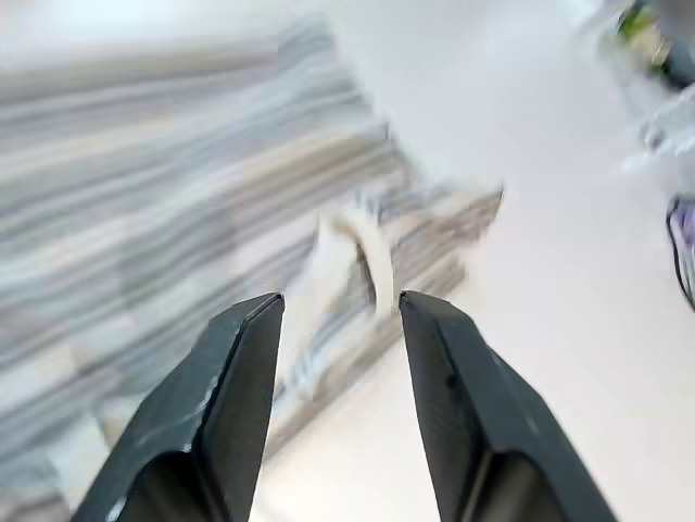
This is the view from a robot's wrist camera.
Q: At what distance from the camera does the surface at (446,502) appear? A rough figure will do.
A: It's roughly 0.07 metres from the lens.
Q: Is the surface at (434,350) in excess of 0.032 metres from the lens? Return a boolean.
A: True
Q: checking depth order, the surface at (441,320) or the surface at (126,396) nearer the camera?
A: The surface at (441,320).
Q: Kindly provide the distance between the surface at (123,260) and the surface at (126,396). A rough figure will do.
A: 0.06 metres or so.
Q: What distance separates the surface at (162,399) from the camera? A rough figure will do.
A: The surface at (162,399) sits about 0.06 metres away.
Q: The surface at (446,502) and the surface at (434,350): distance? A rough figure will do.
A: I'd say 0.03 metres.
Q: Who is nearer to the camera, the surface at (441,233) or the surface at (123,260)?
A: Looks like the surface at (123,260).
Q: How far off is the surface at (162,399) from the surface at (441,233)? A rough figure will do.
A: approx 0.20 metres
